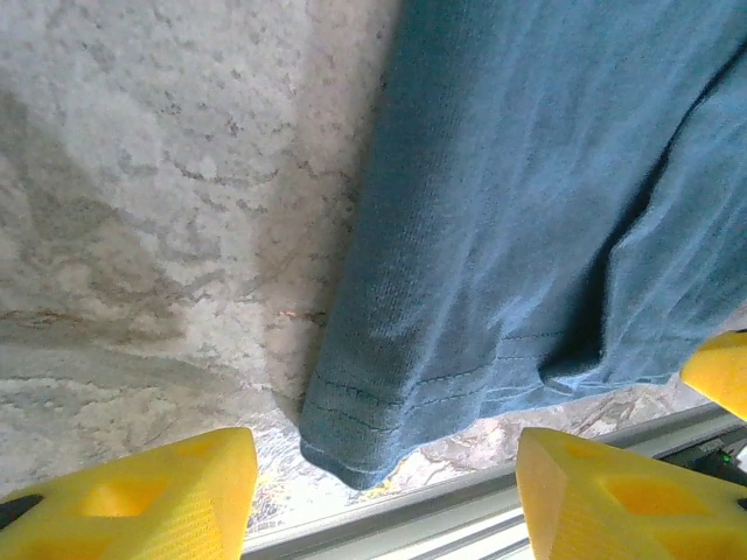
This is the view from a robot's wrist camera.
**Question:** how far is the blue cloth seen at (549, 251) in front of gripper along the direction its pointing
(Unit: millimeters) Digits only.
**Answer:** 46

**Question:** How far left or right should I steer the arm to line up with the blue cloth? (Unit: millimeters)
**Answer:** right: 44

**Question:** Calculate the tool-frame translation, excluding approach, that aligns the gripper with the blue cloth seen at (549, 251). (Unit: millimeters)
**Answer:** right: 44, then up: 26

